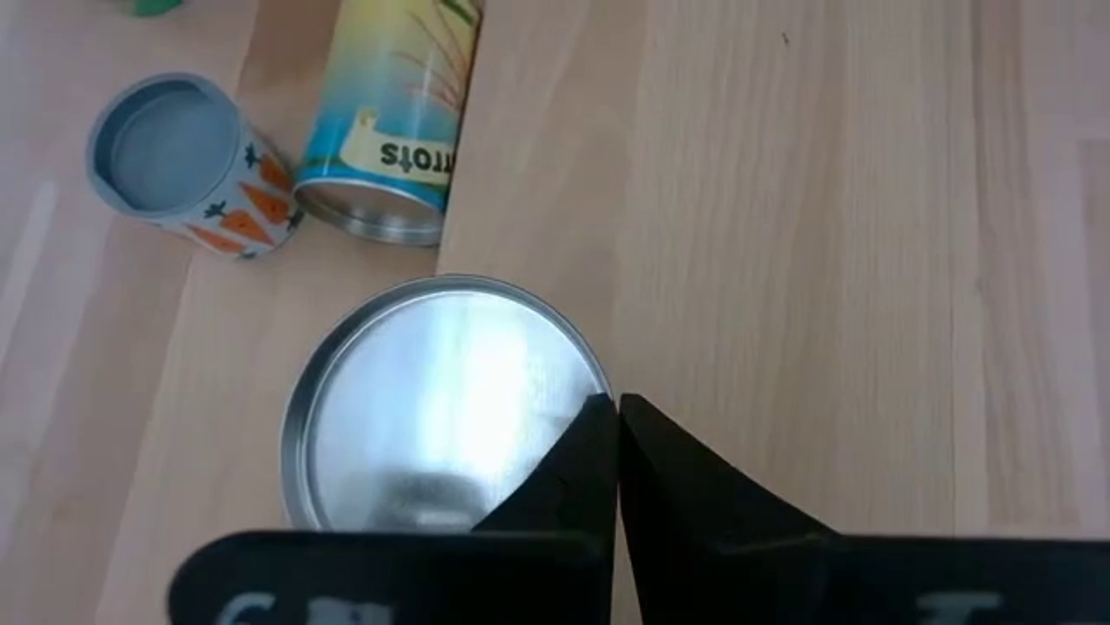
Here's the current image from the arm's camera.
the grey-topped can seen at (x=186, y=171) grip opening ... 5.6 centimetres.
